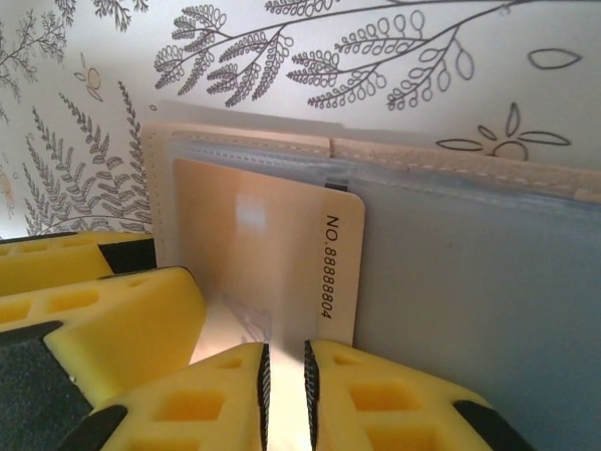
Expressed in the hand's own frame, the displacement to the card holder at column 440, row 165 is 2.8 cm right, 4.9 cm up and 0.1 cm back.
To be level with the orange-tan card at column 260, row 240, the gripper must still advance 1.4 cm.
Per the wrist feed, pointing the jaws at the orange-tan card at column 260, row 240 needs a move up.
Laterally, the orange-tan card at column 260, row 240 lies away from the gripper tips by 0.7 cm left.
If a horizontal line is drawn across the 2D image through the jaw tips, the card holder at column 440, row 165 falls above it.
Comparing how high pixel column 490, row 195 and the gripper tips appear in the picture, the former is higher.
